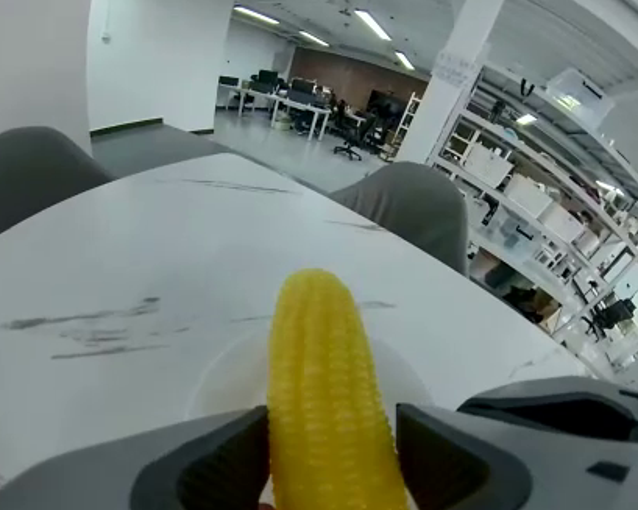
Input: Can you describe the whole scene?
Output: A gripper holds a yellow corn cob over a white table with grey streaks, with grey chairs around it. Behind the table is a bright indoor workspace with desks, office chairs and metal shelving. Strip lights shine from the ceiling.
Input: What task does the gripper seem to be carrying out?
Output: It seems to be picking up or putting down a yellow item at a white table.
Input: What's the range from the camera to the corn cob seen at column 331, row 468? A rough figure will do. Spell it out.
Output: Six centimetres
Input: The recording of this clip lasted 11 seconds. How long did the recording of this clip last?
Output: The recording lasted 11 seconds.
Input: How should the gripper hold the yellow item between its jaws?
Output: Gently but firmly, without squeezing hard.
